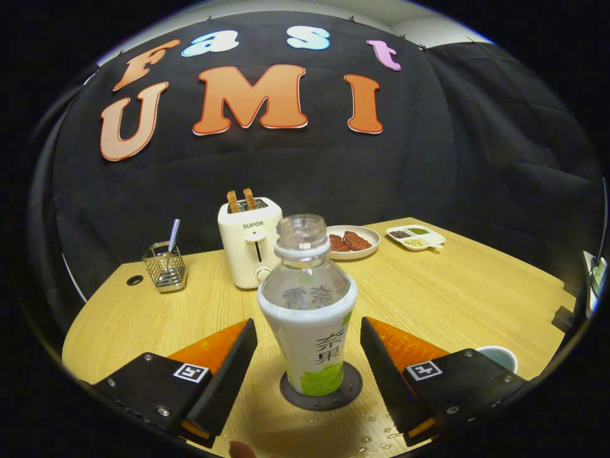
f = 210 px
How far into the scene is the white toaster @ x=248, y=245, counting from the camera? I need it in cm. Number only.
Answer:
33.9
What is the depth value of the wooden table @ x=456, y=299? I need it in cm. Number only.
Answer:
29.7
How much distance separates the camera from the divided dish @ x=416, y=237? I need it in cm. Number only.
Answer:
53.2
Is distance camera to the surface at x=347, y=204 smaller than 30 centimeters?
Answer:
nope
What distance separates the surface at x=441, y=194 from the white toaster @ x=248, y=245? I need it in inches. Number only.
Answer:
37.6
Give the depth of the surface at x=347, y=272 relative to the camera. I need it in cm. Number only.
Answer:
41.9
